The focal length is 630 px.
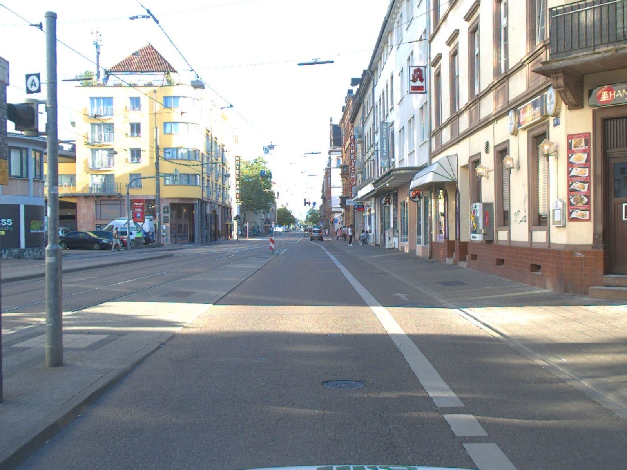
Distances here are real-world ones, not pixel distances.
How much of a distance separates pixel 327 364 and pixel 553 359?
265cm

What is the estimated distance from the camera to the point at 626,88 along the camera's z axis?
37.7 ft

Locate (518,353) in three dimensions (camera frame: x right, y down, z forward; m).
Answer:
(2.50, 1.38, 7.67)

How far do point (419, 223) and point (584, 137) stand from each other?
18347 millimetres

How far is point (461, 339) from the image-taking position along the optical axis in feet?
28.2

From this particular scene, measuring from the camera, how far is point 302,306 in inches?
478

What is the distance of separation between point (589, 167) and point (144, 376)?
371 inches

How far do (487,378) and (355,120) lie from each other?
6457cm

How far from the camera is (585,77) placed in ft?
39.9

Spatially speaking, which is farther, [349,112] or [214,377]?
[349,112]

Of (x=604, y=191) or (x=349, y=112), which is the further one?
(x=349, y=112)

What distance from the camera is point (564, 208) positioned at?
12.5m

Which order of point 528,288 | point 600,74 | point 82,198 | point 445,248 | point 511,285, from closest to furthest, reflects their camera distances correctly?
point 600,74
point 528,288
point 511,285
point 445,248
point 82,198

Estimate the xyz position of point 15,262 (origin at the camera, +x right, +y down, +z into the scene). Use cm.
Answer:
(-1635, 142, 3530)

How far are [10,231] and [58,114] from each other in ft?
105

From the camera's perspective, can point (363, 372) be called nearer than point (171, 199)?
Yes

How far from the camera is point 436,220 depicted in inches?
1025

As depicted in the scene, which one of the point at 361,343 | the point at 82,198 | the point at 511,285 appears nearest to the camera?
the point at 361,343

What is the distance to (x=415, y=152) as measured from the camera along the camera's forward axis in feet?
100

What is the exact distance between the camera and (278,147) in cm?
3413

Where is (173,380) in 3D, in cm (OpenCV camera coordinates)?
(-142, 141, 650)

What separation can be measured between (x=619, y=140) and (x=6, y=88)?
35.2ft

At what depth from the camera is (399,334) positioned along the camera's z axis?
9080mm
